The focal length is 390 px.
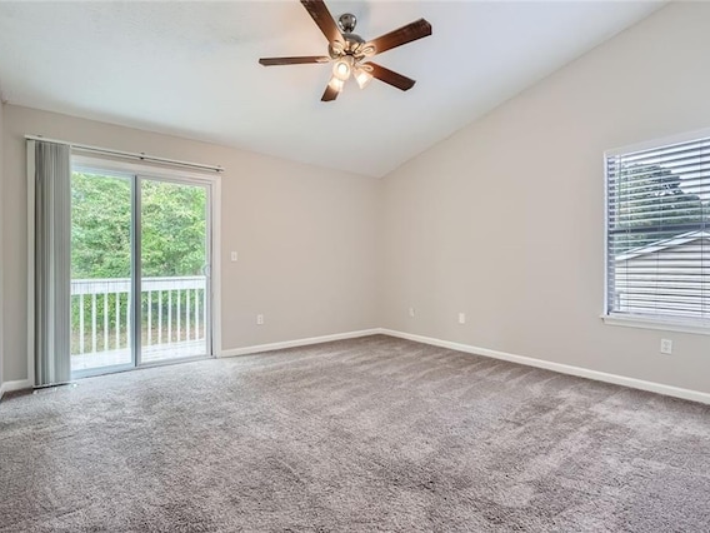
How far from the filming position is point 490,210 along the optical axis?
465cm

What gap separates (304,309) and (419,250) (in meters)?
1.79

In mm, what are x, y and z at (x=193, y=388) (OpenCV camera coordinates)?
(-1444, 1086, 3499)

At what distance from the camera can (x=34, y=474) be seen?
6.83ft

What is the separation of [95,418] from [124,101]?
268 centimetres

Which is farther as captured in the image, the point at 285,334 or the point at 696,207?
the point at 285,334

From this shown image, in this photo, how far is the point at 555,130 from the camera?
13.4ft

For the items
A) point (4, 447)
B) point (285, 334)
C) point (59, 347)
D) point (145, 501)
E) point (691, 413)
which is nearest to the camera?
point (145, 501)

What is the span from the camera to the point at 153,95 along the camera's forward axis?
11.5ft

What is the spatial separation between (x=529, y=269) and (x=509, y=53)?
2.16 m

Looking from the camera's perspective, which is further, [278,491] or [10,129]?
[10,129]

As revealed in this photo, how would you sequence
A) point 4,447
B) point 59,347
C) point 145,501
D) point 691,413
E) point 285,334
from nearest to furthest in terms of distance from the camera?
point 145,501 < point 4,447 < point 691,413 < point 59,347 < point 285,334

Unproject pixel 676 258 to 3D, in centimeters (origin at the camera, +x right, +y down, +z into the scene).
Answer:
(275, -7, 339)

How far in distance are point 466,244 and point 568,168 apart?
4.57 feet

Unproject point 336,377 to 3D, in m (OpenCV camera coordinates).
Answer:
(-0.18, 1.08, 3.84)

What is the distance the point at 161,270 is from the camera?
168 inches

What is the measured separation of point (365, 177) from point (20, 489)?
5085 millimetres

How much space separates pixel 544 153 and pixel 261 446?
12.6 feet

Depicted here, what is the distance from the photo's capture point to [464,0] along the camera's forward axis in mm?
3026

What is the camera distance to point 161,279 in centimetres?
428

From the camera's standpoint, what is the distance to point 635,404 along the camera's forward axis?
3.14 metres

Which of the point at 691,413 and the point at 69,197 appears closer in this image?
the point at 691,413

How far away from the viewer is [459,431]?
265cm
